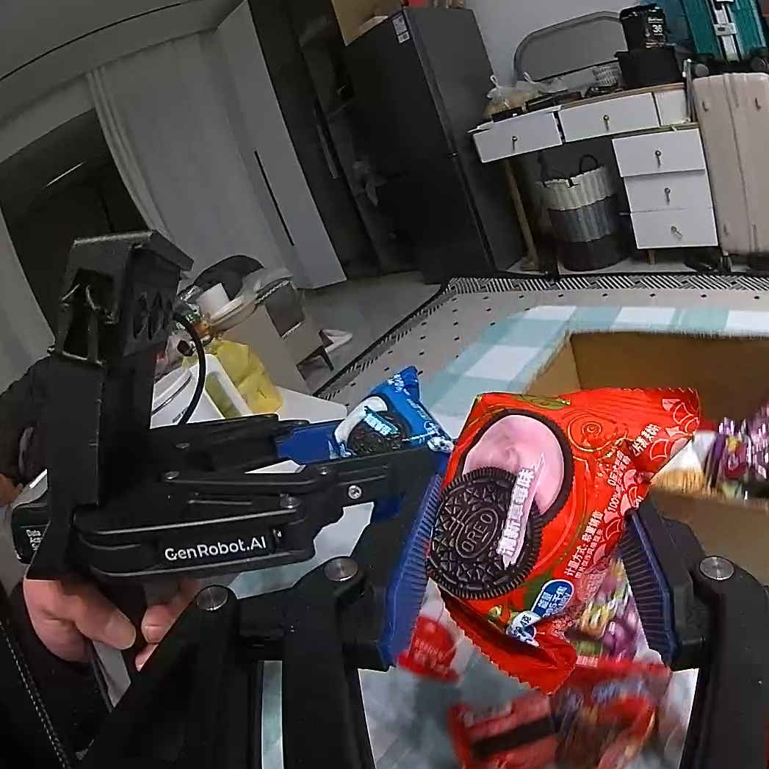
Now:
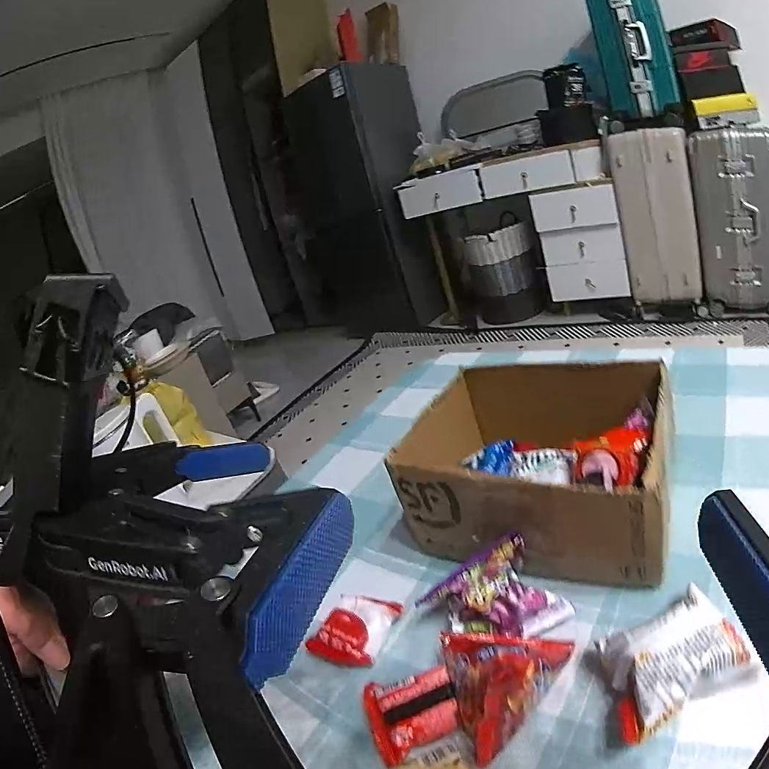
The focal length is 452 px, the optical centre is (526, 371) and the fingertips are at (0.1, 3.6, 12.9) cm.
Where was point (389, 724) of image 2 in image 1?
[480, 757]
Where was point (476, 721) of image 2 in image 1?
[585, 765]
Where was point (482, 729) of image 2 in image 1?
out of view
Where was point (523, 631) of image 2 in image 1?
[635, 652]
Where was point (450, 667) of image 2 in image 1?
[555, 699]
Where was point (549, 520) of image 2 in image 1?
[682, 530]
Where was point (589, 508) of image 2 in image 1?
[734, 523]
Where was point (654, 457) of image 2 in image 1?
out of view
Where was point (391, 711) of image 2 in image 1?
[482, 742]
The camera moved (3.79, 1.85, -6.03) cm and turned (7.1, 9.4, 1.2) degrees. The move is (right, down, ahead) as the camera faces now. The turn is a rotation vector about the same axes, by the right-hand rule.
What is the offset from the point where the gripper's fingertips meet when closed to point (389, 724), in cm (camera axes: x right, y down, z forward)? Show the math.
Match in image 1: (480, 757)
Lens distortion: too large to triangulate
Depth ≈ 21.3 cm
Right of the camera ≈ -8.7 cm
Down from the camera ≈ 22.6 cm
Offset = (right, down, depth) − fingertips = (-8.7, 22.6, 21.3) − (0.1, 3.6, 12.9) = (-8.8, 19.0, 8.4) cm
Is that point where the fingertips would close? no
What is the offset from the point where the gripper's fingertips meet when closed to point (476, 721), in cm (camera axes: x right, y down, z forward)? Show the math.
Match in image 1: (585, 765)
Lens distortion: too large to triangulate
Depth ≈ 19.7 cm
Right of the camera ≈ -2.8 cm
Down from the camera ≈ 19.7 cm
Offset = (right, down, depth) − fingertips = (-2.8, 19.7, 19.7) − (0.1, 3.6, 12.9) = (-2.9, 16.1, 6.8) cm
Is that point where the fingertips would close? no
